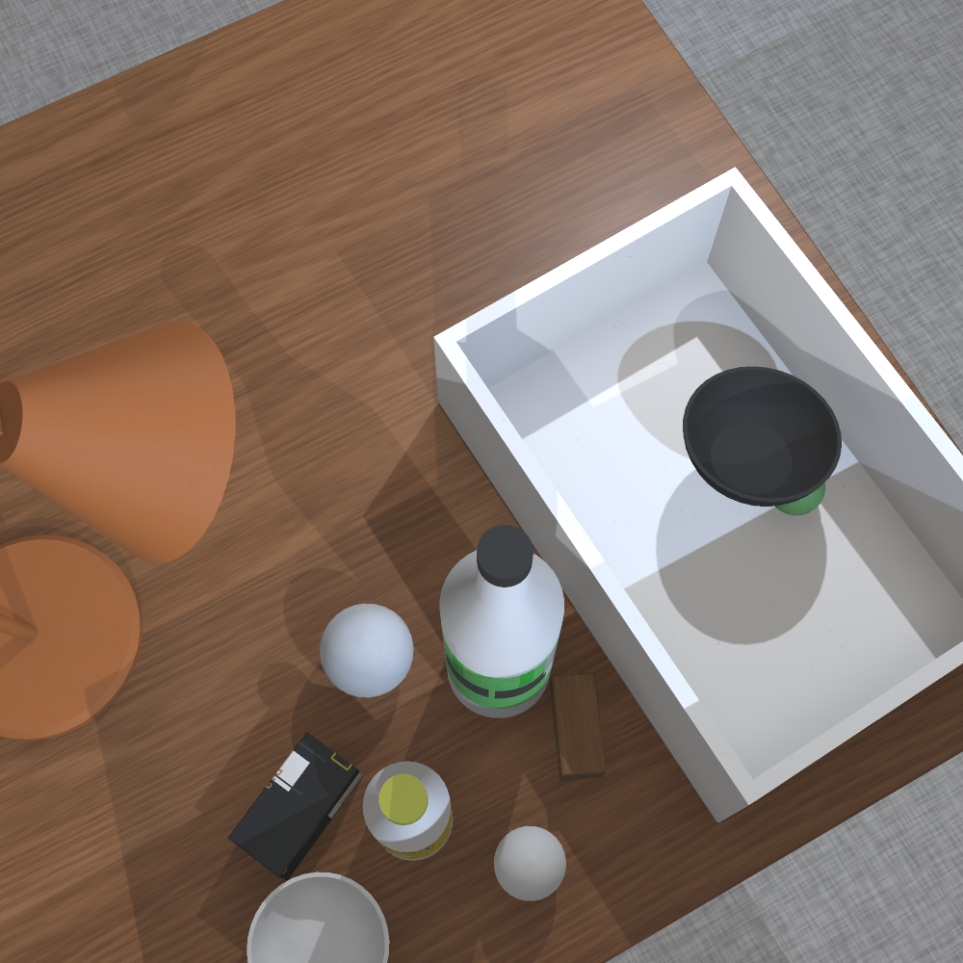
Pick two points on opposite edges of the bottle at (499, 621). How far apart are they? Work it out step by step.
Physical size ≈ 7.2 cm
Edges: (441, 621), (561, 621)
Size in pixels = 561 - 441 = 120 px
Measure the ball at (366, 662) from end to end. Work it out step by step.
Physical size ≈ 6.4 cm
Edges: (366, 604), (366, 696)
Size in pixels = 696 - 604 = 92 px
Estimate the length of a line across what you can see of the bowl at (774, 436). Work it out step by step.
Physical size ≈ 11.2 cm
Edges: (684, 436), (841, 436)
Size in pixels = 841 - 684 = 157 px
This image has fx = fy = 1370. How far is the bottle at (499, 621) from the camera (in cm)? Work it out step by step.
Distance from the camera = focal length · physical size / size in pixels = 1370 · 7.2 / 120 = 82.2 cm
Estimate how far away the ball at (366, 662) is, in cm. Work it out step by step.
Distance from the camera = focal length · physical size / size in pixels = 1370 · 6.4 / 92 = 95.3 cm
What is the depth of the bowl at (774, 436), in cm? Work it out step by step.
Distance from the camera = focal length · physical size / size in pixels = 1370 · 11.2 / 157 = 97.7 cm
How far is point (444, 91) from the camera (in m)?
1.173
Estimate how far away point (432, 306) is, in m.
1.106
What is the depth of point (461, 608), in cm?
80.4
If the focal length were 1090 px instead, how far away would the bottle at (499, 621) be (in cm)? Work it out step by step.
Distance from the camera = focal length · physical size / size in pixels = 1090 · 7.2 / 120 = 65.4 cm
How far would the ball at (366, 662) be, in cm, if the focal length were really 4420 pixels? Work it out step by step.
Distance from the camera = focal length · physical size / size in pixels = 4420 · 6.4 / 92 = 307.5 cm
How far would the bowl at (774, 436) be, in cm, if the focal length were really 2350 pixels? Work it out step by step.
Distance from the camera = focal length · physical size / size in pixels = 2350 · 11.2 / 157 = 167.6 cm
